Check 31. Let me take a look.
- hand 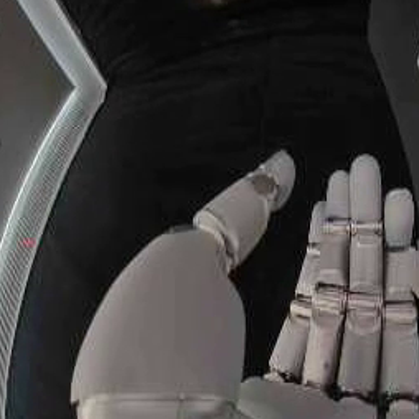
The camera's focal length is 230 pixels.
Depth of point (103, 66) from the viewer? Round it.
150 cm
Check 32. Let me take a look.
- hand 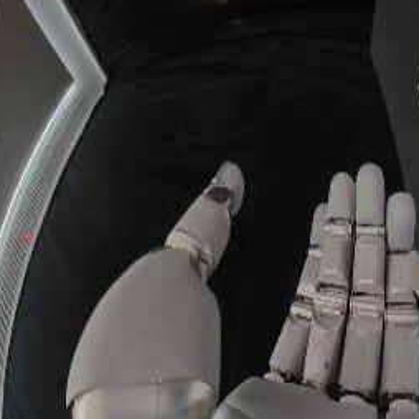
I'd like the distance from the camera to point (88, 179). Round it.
118 cm
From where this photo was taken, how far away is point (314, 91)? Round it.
81 cm
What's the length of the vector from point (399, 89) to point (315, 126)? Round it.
40 cm
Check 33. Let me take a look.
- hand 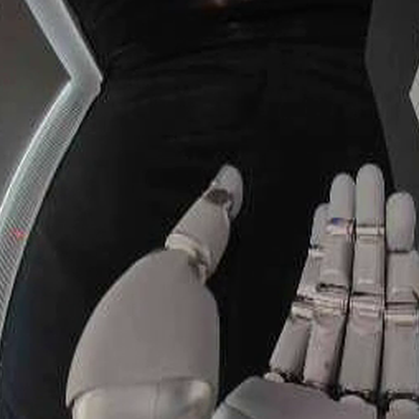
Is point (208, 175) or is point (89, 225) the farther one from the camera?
point (89, 225)
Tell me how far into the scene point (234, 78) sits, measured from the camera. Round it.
103 cm
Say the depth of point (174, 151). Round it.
96 cm
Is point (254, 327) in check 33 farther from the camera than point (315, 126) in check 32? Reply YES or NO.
NO
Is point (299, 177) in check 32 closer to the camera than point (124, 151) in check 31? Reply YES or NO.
YES
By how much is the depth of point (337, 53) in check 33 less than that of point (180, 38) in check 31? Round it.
37 cm
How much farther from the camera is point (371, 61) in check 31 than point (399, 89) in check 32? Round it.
39 cm
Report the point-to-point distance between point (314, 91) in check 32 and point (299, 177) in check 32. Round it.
35 cm
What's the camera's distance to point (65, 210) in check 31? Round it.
121 cm
